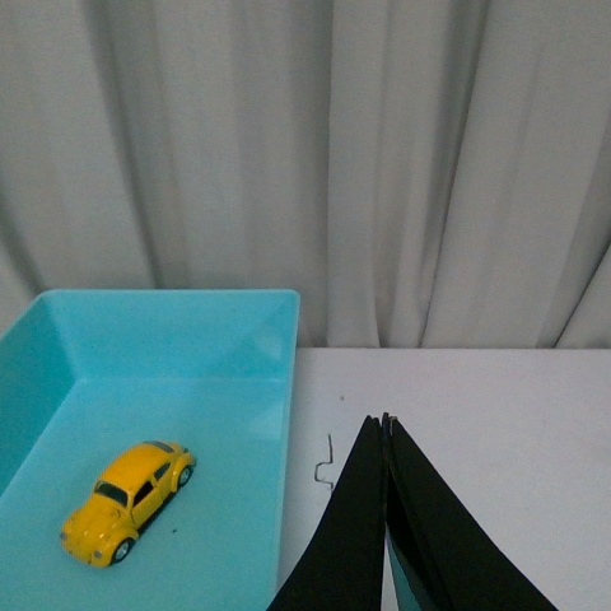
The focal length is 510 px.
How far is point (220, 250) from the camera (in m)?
0.492
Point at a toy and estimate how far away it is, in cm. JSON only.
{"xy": [149, 471], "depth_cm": 36.9}
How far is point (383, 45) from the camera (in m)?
0.376
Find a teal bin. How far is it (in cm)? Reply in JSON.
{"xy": [101, 372], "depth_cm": 51.7}
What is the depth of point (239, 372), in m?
0.517
